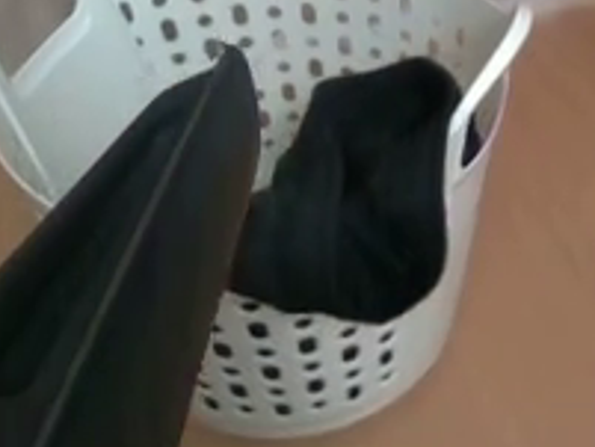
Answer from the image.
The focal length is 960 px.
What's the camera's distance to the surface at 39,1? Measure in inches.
Estimated at 44.9 inches.
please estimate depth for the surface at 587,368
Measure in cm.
92.3 centimeters.
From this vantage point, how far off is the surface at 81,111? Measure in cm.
It's about 92.0 centimeters away.
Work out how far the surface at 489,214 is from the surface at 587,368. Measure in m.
It comes to 0.227 meters.
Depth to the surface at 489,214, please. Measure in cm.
Around 107.8 centimeters.
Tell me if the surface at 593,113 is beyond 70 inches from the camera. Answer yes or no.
no
